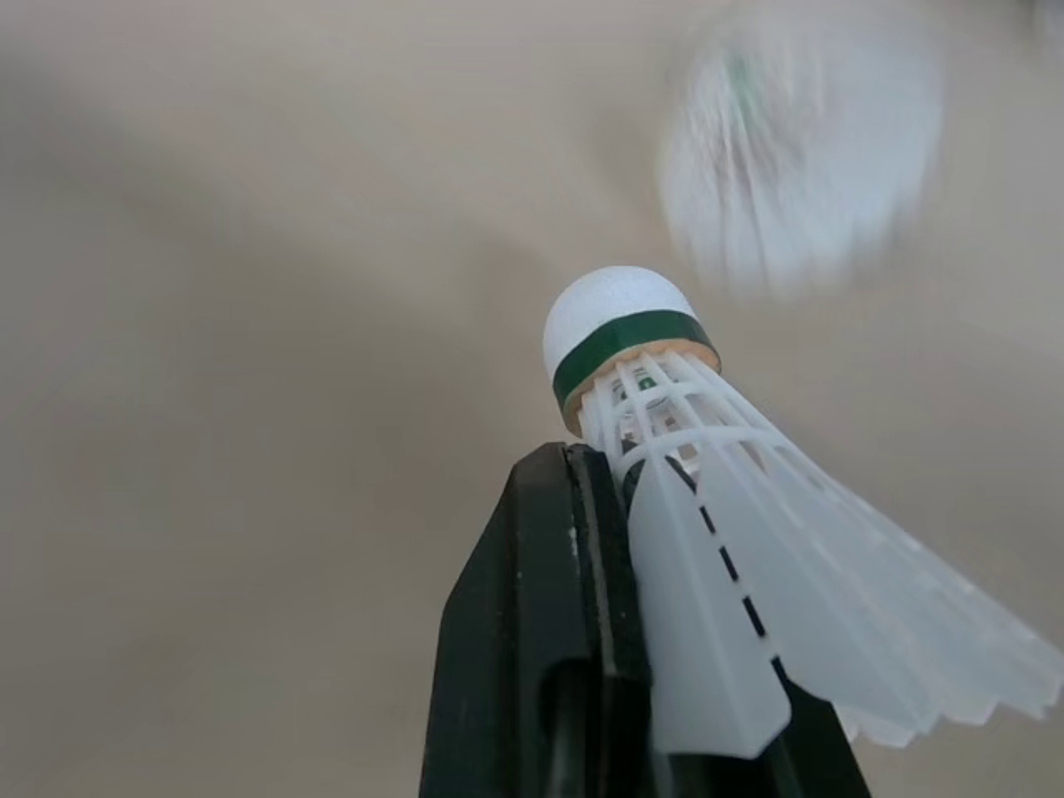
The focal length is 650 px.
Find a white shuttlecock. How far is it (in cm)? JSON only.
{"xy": [649, 361], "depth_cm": 9.3}
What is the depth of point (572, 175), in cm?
17.0
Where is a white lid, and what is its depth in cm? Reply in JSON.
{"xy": [615, 291], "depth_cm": 10.1}
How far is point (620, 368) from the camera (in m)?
0.094
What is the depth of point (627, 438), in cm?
8.6
